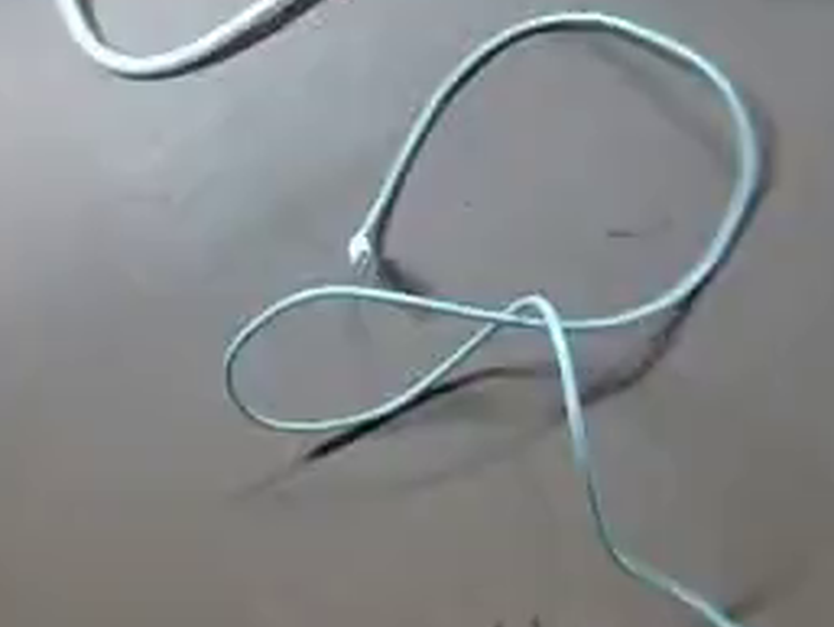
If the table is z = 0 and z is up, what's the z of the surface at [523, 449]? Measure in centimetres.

0

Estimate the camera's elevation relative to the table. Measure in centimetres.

42

